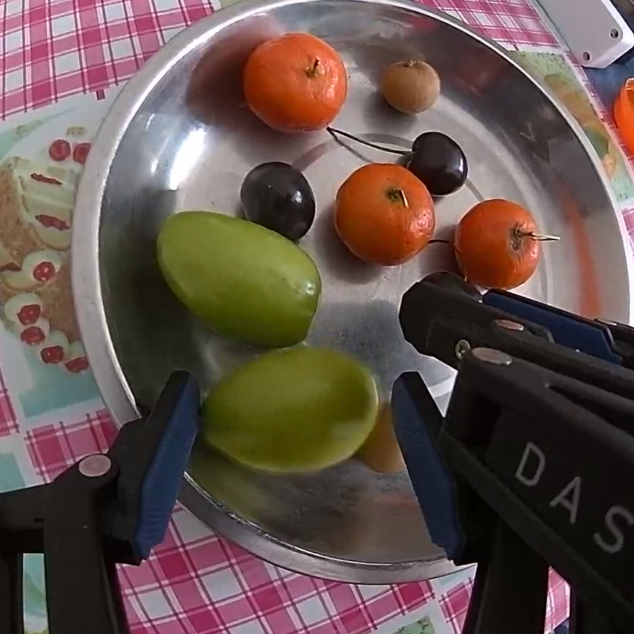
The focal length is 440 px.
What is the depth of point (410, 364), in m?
0.165
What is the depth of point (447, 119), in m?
0.197
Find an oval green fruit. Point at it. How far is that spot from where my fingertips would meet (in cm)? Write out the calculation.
Where the fingertips would meet: at (291, 384), depth: about 13.1 cm
Oval green fruit: at (287, 412), depth: about 10.2 cm
Ahead = object depth - fingertip depth = 10.2 - 13.1 = -2.9 cm
Right of the fingertips: about -0.1 cm
Down from the fingertips: about -0.1 cm
Straight-line distance = sqrt(ahead^2 + right^2 + down^2) = sqrt((-2.9)^2 + (-0.1)^2 + (-0.1)^2) = 2.9 cm
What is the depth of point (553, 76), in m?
0.237
